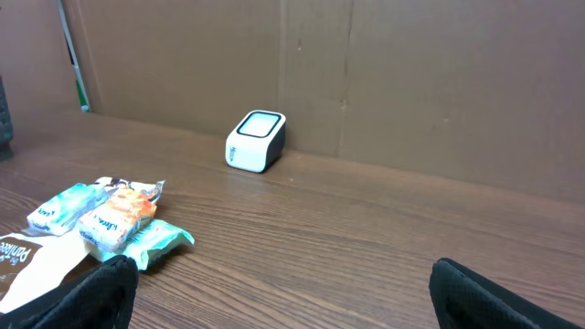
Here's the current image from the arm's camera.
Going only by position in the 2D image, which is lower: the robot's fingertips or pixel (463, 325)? Pixel (463, 325).
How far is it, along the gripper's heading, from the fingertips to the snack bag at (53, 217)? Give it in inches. About 8.2 inches.
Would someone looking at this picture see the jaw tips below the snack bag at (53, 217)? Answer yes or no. Yes.
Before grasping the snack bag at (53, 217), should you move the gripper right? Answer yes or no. No.
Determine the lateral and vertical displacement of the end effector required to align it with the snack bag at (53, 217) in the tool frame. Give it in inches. Left 10.8 inches, then down 5.0 inches.
